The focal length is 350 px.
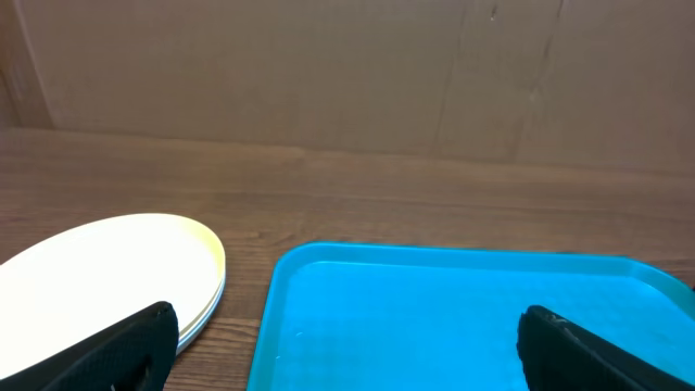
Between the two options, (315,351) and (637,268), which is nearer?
(315,351)

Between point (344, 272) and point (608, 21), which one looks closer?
point (344, 272)

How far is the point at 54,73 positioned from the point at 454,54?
63.2 centimetres

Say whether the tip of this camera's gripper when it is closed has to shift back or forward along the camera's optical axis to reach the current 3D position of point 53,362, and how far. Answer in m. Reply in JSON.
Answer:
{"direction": "back", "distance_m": 0.034}

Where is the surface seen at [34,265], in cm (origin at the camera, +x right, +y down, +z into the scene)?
(-26.7, 5.9, 29.5)

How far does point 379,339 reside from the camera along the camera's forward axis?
283 mm

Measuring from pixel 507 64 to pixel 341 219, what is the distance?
1.229 ft

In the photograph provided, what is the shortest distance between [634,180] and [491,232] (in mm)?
373

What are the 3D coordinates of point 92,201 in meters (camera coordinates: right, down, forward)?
(-0.309, 0.006, 0.420)

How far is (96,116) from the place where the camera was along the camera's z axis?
587 millimetres

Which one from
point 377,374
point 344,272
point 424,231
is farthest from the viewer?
point 424,231

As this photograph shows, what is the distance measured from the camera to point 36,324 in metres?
0.269

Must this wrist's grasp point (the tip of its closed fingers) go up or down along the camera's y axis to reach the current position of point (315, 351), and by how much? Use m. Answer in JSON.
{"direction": "down", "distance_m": 0.085}

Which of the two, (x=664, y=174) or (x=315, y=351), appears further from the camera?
(x=664, y=174)

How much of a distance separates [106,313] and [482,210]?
43.3 cm

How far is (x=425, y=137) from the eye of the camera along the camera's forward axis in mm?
613

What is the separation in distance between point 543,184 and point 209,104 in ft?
1.835

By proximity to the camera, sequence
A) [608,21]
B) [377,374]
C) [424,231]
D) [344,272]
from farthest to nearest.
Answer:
[608,21] → [424,231] → [344,272] → [377,374]

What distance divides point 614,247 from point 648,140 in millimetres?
327

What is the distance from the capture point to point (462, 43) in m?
0.541

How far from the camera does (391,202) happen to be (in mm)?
477

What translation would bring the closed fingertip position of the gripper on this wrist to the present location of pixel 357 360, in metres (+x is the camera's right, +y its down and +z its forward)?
(0.007, 0.090, 0.170)

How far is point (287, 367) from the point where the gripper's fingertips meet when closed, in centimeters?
19.0

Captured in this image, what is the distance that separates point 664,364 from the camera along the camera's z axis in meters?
0.282

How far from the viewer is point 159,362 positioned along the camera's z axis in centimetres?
8.6

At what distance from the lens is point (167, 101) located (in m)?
0.577

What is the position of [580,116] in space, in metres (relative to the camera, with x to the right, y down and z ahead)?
(0.396, -0.137, 0.599)
